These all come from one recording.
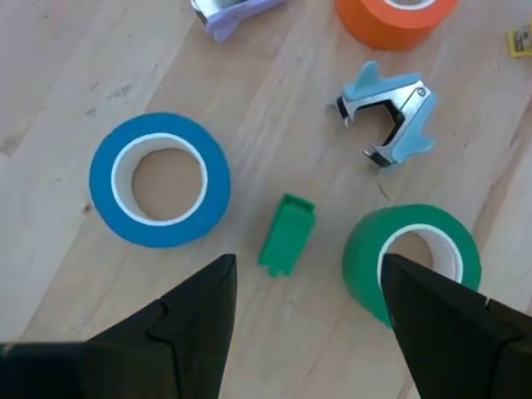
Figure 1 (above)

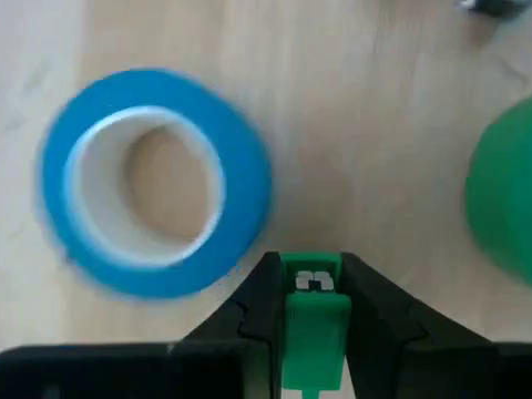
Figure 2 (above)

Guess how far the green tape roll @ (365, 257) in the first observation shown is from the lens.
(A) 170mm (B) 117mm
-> A
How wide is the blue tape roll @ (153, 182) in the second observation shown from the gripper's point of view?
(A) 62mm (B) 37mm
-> A
